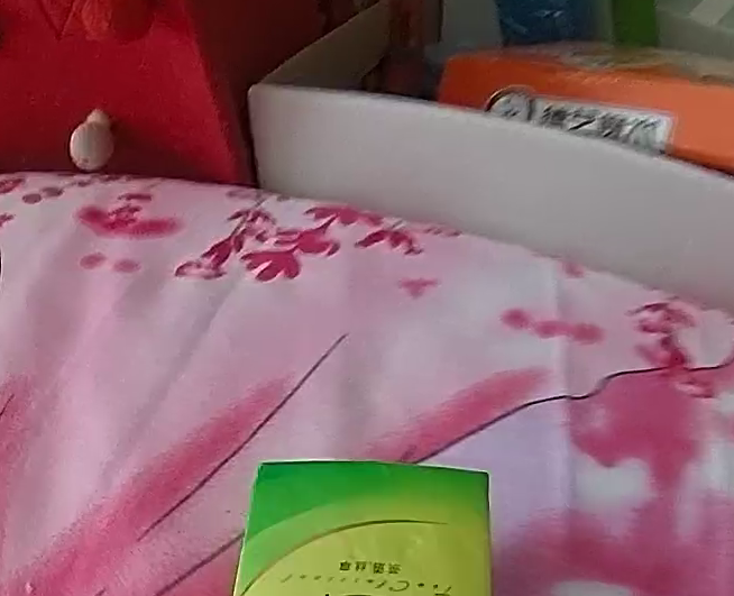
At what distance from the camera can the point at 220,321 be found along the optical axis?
8.56 inches

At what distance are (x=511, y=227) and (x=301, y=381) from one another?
120mm

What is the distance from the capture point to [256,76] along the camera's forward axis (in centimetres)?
29.6

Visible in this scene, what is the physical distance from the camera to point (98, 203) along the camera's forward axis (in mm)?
282

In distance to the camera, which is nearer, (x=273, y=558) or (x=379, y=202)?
(x=273, y=558)

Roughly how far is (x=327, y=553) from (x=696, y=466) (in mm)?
115

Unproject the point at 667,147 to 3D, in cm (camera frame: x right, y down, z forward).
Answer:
(12.2, -6.9, 26.6)

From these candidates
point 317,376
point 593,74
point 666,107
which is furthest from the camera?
point 593,74

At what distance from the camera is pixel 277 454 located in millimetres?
176

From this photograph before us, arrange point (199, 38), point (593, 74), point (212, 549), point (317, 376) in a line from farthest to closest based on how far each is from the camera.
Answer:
1. point (593, 74)
2. point (199, 38)
3. point (317, 376)
4. point (212, 549)

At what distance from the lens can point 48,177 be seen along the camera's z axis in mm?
312

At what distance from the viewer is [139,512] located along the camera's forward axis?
0.161 metres

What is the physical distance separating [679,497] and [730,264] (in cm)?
11.8

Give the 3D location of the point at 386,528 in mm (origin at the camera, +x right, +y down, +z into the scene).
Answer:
(4, 41, 120)

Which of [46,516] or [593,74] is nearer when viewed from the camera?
[46,516]

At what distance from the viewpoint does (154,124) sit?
0.975 feet

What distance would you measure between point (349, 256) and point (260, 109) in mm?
92

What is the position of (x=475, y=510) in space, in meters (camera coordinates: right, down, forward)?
(0.021, 0.039, 0.124)

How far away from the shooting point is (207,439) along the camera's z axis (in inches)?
7.07

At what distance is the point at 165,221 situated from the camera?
26.7 cm

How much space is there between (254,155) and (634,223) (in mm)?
163

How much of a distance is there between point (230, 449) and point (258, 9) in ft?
0.662

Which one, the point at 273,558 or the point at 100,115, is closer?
the point at 273,558
